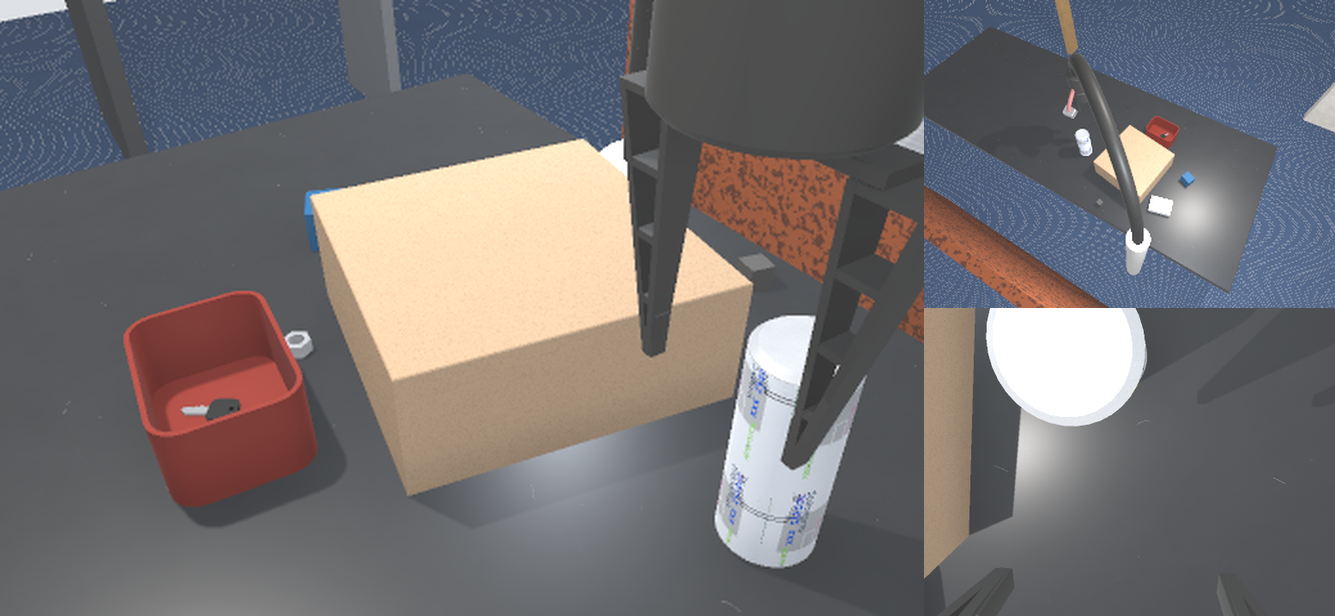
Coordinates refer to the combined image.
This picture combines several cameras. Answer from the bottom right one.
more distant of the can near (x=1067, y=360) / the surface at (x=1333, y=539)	the surface at (x=1333, y=539)
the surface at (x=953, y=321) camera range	20 cm
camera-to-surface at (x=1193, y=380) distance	23 cm
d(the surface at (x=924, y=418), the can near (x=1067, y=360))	14 cm
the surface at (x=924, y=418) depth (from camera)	19 cm
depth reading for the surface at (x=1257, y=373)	22 cm
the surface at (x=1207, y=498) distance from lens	26 cm
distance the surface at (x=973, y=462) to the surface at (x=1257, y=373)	24 cm
